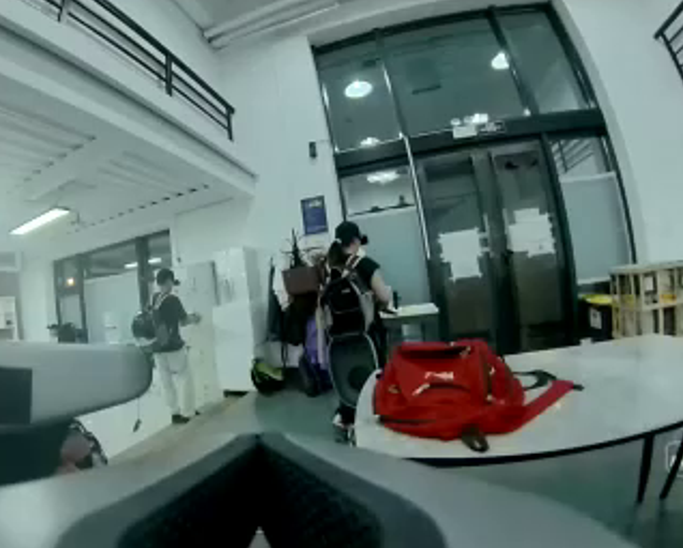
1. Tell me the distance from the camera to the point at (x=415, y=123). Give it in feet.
12.7
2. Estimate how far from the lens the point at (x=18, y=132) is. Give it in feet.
5.2
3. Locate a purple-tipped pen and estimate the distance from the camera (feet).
not found
